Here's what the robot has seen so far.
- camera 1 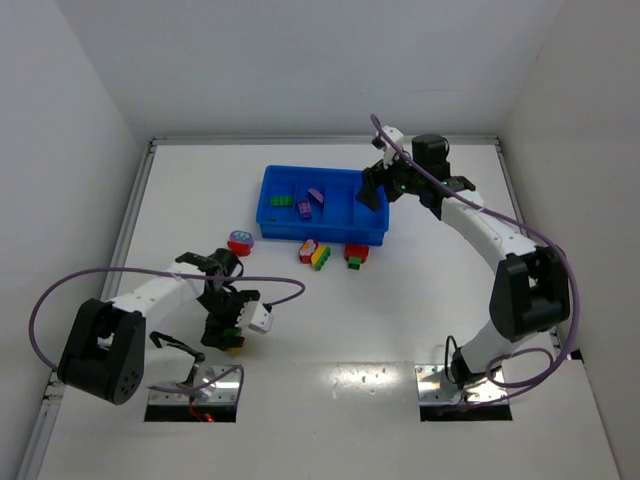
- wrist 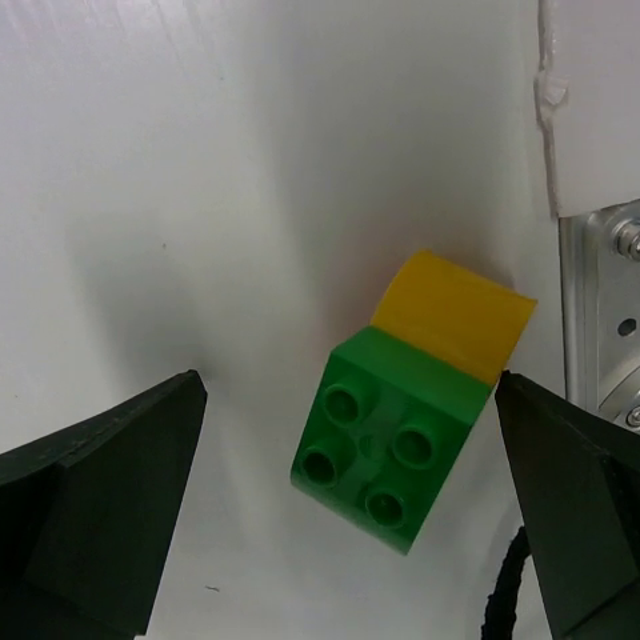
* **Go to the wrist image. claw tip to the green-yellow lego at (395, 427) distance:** 3.8 cm
